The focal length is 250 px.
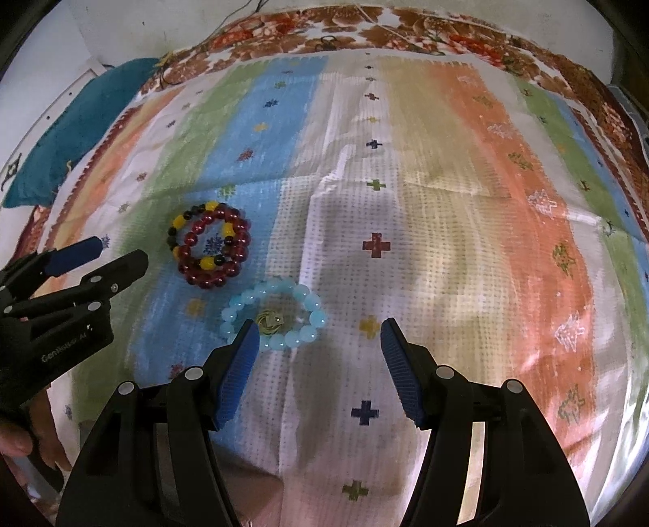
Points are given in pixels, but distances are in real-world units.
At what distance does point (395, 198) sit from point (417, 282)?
7.4 centimetres

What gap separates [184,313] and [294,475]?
0.503ft

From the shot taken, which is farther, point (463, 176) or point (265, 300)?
point (463, 176)

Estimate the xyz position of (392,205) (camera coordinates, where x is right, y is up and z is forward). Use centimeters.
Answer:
(5.5, 4.8, 19.2)

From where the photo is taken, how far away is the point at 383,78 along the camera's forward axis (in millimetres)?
301

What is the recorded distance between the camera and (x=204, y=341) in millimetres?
171

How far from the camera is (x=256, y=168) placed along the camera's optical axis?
0.786 feet

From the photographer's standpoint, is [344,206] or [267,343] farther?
[344,206]

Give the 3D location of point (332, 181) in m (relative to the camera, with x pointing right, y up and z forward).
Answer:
(0.008, 0.073, 0.211)

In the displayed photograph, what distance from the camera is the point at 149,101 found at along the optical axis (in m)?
0.447

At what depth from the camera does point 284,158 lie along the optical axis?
0.781 ft

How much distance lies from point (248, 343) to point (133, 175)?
1.207 feet

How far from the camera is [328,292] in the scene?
6.80 inches

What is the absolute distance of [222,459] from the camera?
0.130m

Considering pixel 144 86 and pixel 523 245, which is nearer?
pixel 523 245

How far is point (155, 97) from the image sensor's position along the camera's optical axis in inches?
17.77

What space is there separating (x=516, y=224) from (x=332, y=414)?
0.713ft
